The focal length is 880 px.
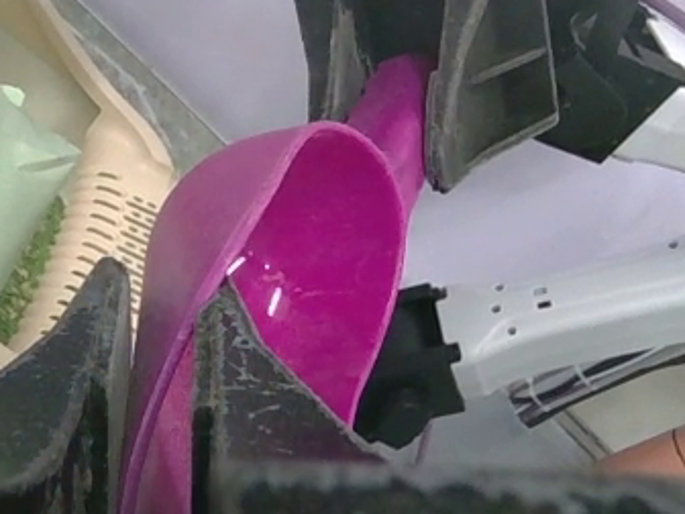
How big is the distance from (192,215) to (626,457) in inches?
35.11

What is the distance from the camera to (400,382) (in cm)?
58.8

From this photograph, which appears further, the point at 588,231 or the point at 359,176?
the point at 588,231

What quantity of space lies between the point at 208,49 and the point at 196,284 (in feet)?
2.451

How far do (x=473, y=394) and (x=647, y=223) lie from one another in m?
0.361

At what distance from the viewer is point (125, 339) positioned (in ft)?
0.371

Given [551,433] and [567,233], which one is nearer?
[567,233]

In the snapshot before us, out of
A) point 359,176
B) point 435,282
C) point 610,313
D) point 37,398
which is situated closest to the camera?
point 37,398

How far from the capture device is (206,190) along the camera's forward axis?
0.521 ft

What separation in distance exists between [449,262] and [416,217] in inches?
2.43

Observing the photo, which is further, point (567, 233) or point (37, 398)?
point (567, 233)

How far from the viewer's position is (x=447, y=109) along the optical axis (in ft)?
0.798

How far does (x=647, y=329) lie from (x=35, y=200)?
0.427 meters

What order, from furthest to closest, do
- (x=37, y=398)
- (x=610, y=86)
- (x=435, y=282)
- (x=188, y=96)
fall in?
(x=435, y=282) → (x=188, y=96) → (x=610, y=86) → (x=37, y=398)

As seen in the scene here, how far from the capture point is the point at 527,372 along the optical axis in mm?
590

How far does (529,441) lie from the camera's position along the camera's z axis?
3.127 feet

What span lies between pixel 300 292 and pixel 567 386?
2.594ft

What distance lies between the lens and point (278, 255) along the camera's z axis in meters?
0.200

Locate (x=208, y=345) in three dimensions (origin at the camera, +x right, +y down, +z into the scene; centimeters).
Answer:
(-1.6, 1.0, 10.5)

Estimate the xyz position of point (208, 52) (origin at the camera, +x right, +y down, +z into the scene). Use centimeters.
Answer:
(-13.0, -19.9, 83.6)

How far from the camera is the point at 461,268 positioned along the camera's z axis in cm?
93.7

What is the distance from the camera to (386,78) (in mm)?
261

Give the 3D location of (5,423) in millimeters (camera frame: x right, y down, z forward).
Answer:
(-31, 15, 79)
